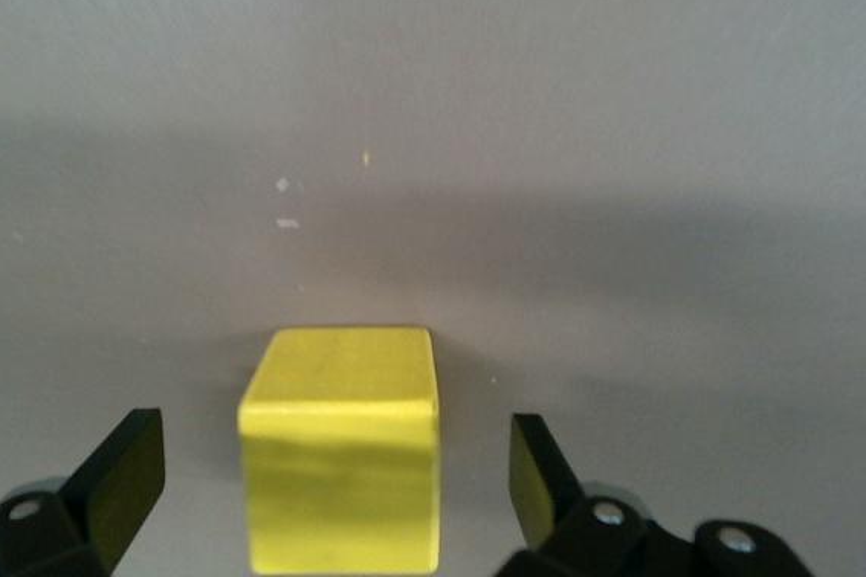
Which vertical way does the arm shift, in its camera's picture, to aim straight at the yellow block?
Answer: Up.
